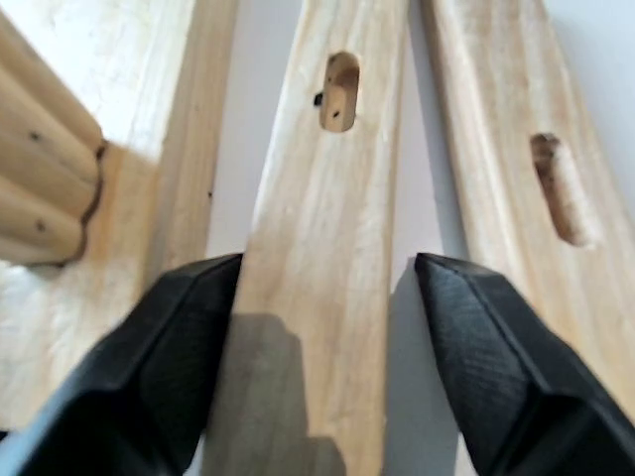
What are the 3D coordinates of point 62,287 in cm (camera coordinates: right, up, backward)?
(-6.9, -0.9, -8.0)

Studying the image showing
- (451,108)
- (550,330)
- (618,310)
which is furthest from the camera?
(451,108)

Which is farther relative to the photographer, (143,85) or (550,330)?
(143,85)

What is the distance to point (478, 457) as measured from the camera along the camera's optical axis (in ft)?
0.214

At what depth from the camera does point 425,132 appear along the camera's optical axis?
12.4 cm

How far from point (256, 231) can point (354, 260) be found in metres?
0.029

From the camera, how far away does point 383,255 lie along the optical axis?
8.2 cm

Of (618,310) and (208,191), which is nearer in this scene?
(618,310)

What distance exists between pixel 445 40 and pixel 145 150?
0.117 metres

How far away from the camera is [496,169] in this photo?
94 mm

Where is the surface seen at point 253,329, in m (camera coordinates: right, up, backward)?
(-0.017, -0.019, -0.076)

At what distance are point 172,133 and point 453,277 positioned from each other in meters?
0.095

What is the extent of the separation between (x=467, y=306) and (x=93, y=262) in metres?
0.097

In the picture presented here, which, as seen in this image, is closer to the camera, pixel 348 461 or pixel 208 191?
pixel 348 461

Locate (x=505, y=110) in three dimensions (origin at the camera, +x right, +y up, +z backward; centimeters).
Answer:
(6.2, 4.8, -10.1)

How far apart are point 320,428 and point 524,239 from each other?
76 millimetres

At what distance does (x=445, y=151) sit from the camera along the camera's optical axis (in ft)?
0.398

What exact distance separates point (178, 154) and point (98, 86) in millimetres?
42

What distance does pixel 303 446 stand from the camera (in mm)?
66

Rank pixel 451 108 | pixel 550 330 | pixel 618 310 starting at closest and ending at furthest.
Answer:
pixel 550 330
pixel 618 310
pixel 451 108

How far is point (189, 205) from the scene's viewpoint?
10.2 cm

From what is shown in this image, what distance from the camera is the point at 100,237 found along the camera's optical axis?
84mm

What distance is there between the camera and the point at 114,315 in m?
0.077
